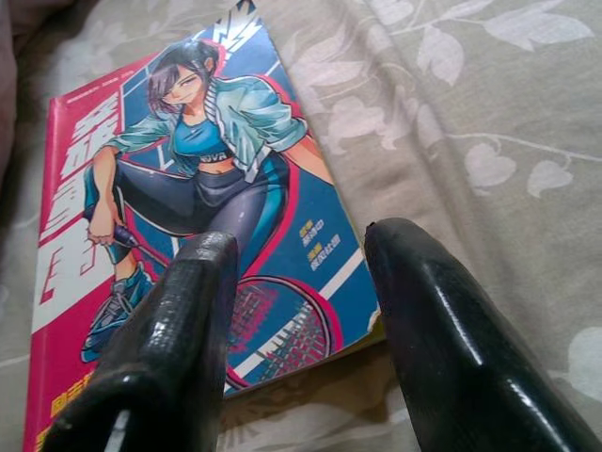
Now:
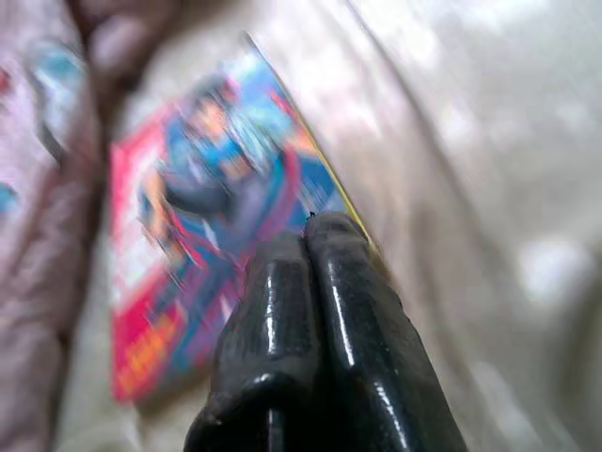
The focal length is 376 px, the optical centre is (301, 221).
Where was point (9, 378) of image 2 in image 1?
out of view
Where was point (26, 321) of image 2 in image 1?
out of view
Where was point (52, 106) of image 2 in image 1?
out of view
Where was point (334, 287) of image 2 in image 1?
on the gripper
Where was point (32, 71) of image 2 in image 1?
out of view
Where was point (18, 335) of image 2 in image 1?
out of view
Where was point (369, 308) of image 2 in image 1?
on the gripper
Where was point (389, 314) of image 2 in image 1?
on the gripper
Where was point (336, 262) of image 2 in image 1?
on the gripper
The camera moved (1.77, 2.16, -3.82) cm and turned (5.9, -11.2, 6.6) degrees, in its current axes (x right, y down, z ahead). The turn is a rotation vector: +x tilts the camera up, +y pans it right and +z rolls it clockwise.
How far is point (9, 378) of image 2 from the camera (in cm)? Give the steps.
Same point in image 1: out of view, so can't triangulate
Depth ≈ 20.7 cm
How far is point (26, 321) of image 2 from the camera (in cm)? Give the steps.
Same point in image 1: out of view, so can't triangulate
Depth ≈ 22.2 cm
